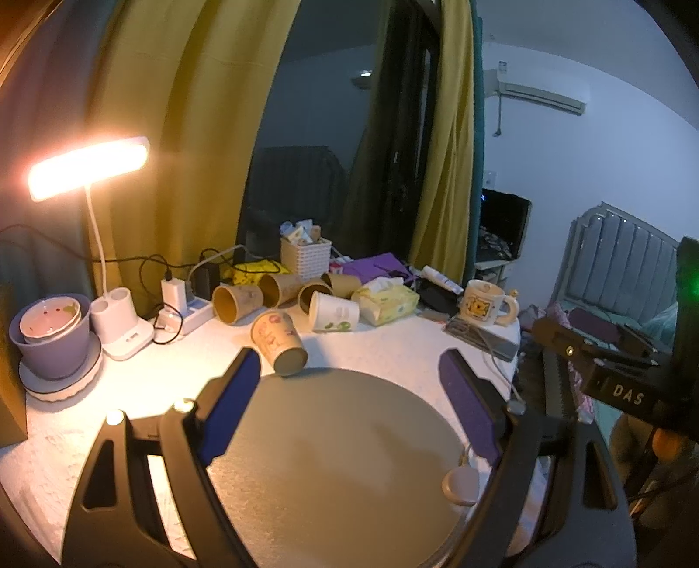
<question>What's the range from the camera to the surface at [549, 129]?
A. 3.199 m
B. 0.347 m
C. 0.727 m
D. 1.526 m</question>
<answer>D</answer>
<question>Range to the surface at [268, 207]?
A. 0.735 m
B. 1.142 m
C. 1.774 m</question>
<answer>A</answer>
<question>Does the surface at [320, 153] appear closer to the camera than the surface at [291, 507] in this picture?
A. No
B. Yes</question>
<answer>A</answer>
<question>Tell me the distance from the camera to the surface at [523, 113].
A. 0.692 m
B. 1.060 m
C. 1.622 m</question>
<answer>C</answer>
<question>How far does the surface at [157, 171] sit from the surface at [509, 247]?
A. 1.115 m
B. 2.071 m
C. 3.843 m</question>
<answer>B</answer>
